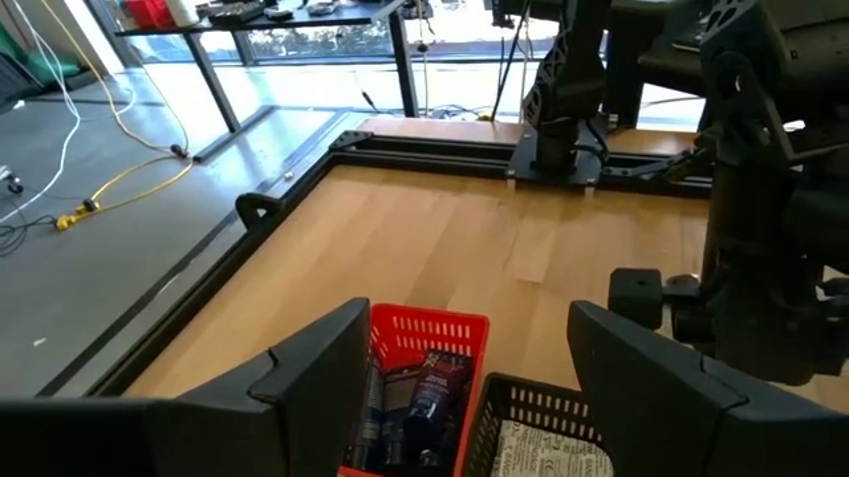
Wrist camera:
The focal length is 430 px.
<question>Does the end effector need a leftward or rightward shift to align with the printed packet located at (551,448)?</question>
<answer>right</answer>
<question>Sideways, where's the red basket located at (423,384) compared to the fingertips? [cm] Just the number. Positive means right.</question>
<answer>-1.5</answer>
<question>If we only count the gripper's forward direction, how far is the printed packet located at (551,448) from the fingertips? [cm] Just the number.</question>
<answer>16.6</answer>
